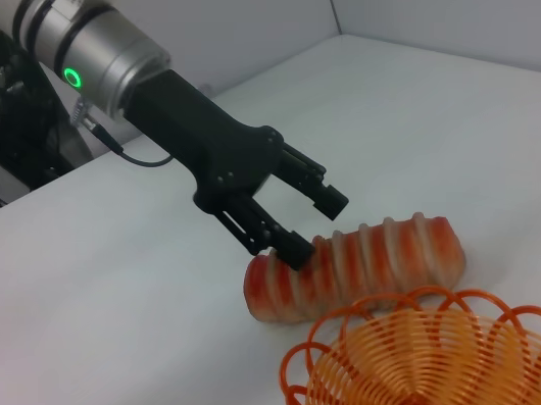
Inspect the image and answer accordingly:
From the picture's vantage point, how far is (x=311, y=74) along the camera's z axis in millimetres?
828

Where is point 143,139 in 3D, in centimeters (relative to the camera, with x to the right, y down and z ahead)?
(-17.6, -8.8, 85.9)

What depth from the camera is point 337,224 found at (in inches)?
19.83

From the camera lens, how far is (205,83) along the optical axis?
88.7 cm

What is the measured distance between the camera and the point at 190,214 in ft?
2.016

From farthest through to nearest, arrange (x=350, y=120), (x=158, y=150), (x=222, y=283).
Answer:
(x=158, y=150), (x=350, y=120), (x=222, y=283)

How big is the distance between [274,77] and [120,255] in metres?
0.393

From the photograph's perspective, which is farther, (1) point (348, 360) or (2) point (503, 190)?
(2) point (503, 190)

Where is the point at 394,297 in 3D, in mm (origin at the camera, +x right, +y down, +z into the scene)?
(75, 58, 374)

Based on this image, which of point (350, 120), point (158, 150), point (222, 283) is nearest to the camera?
point (222, 283)

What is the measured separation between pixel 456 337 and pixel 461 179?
0.197m

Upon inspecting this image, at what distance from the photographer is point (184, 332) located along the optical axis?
0.459m

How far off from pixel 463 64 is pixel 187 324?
420 mm

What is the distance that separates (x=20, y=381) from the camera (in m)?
0.484

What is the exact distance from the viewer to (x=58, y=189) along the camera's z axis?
81.4cm

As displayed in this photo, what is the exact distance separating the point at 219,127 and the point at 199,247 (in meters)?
0.224

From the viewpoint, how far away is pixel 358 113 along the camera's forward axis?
0.668 meters

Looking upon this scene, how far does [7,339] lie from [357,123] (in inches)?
15.43

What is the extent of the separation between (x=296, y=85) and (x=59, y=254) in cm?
36.9

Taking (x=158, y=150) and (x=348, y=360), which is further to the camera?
(x=158, y=150)

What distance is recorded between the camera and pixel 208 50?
87.0 centimetres

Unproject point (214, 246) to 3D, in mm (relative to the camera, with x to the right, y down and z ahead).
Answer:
(-49, 39, 546)

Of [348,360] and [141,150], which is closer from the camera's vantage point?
[348,360]
